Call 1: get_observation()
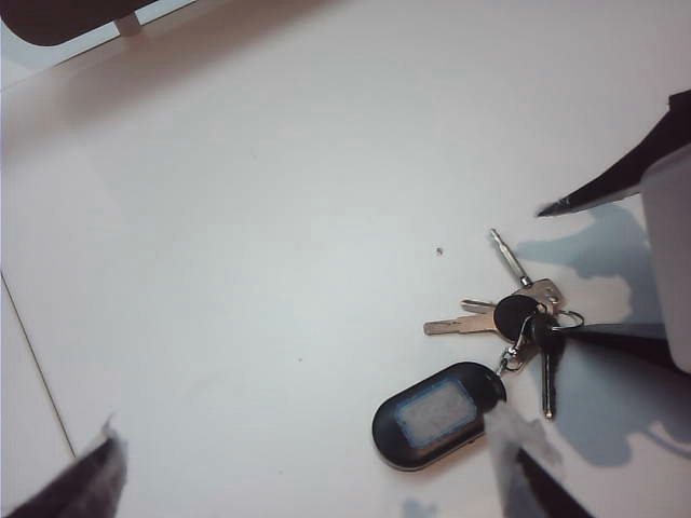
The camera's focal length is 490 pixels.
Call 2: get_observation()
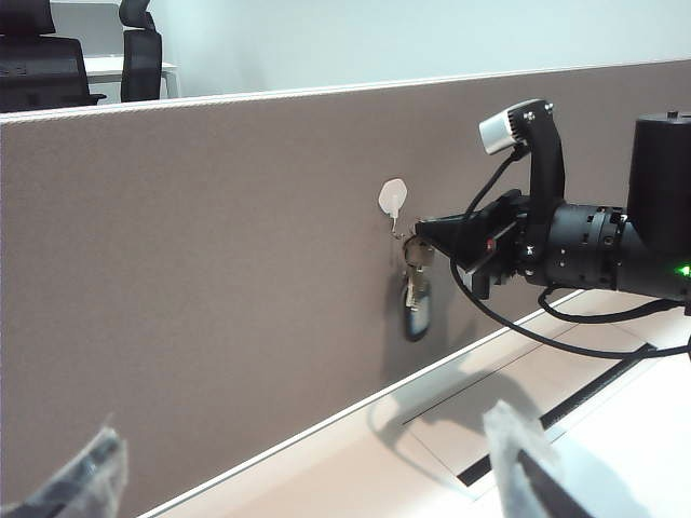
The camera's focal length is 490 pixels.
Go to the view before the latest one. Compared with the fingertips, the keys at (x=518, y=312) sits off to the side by 3.9 inches to the right.
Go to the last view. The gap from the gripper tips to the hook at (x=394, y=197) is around 13.8 inches.
